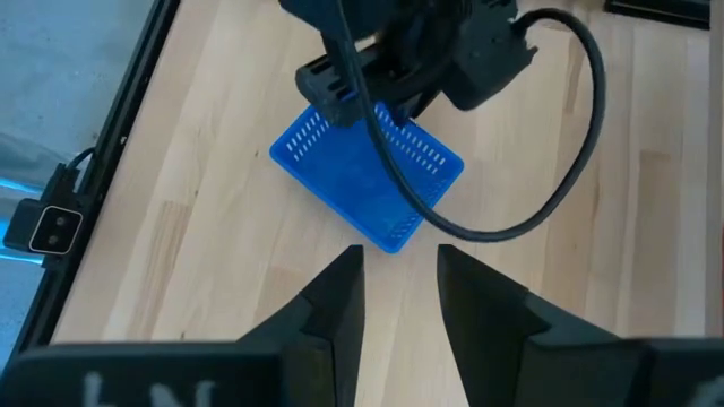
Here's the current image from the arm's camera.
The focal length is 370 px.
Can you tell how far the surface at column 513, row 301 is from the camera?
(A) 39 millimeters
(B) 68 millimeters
(B) 68 millimeters
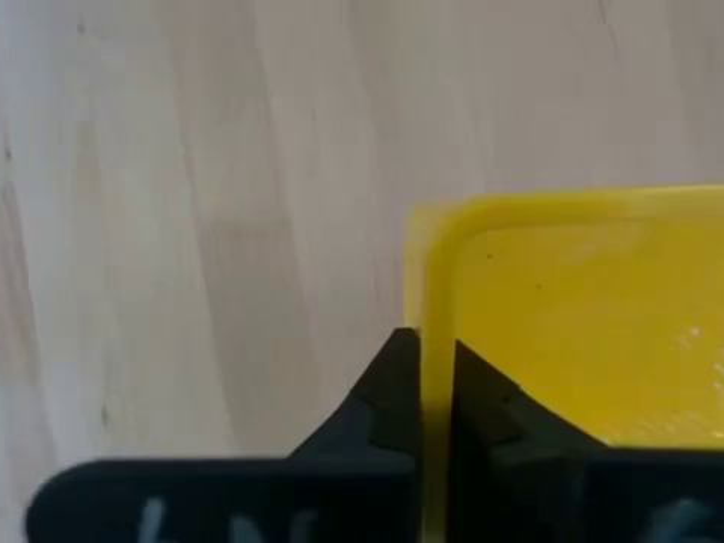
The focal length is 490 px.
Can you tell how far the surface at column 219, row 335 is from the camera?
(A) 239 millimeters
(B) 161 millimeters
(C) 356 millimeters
(A) 239 millimeters
